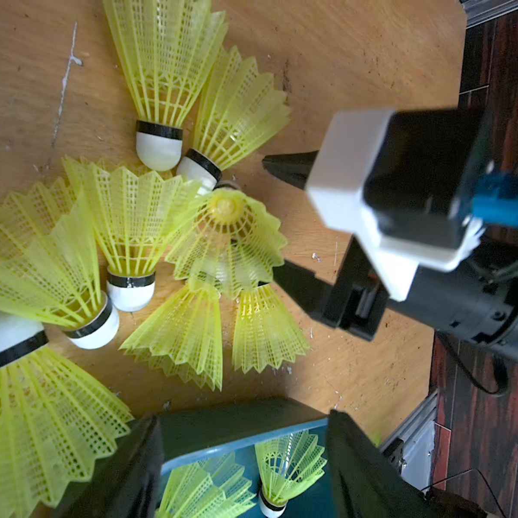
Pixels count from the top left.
[request] How far must the arm move sideways so the gripper is aligned with the neon yellow-green shuttlecock near column 268, row 337?
a. left 25 mm
b. right 25 mm
[reply] b
[request] Suppose you drive the end effector forward by 62 mm. Would you still come up short of the neon yellow-green shuttlecock near column 268, row 337?
a. No
b. Yes
[reply] b
